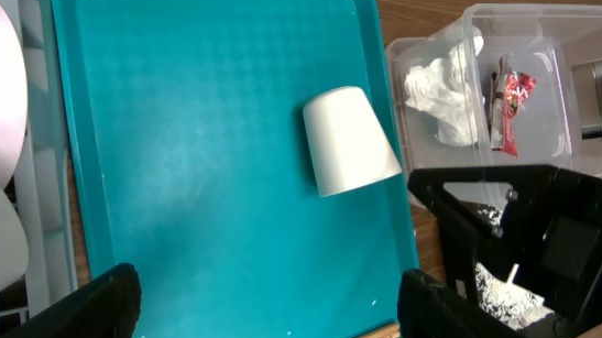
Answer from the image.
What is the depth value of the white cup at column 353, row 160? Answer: approx. 30.3 cm
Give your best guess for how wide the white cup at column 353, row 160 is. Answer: approx. 6.4 cm
